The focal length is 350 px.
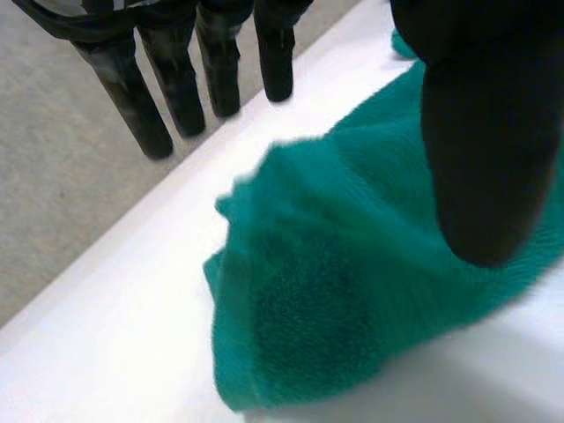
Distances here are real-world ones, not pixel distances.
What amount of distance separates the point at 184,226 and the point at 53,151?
0.36 metres

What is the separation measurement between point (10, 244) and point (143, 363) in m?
0.49

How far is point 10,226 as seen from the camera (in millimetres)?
584

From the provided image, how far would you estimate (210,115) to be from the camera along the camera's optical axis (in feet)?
2.40

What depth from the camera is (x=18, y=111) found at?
567 millimetres

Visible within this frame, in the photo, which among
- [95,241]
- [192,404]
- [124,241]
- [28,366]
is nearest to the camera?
[192,404]

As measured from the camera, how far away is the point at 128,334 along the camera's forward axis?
304 mm

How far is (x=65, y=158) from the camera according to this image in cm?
61.1

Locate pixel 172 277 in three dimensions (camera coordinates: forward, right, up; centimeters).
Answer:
(33.8, -10.8, -6.1)

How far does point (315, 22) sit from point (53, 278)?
0.80 m

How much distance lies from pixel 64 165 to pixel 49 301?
239 mm

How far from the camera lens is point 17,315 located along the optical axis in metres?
0.60

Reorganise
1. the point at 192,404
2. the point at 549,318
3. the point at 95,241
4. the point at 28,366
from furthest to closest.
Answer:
1. the point at 95,241
2. the point at 28,366
3. the point at 192,404
4. the point at 549,318

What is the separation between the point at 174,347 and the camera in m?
0.26

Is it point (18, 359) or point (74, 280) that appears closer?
point (18, 359)

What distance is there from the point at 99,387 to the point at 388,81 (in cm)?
40.0

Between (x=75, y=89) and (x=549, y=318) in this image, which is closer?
(x=549, y=318)

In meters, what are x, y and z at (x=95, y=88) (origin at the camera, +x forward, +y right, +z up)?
(0.618, -0.337, 0.227)

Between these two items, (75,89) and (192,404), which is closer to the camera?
(192,404)

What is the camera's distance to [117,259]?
48.2cm

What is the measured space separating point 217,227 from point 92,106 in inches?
17.08

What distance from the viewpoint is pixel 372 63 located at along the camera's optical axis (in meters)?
0.45

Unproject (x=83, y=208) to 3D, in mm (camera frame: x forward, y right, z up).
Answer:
(637, -370, 11)
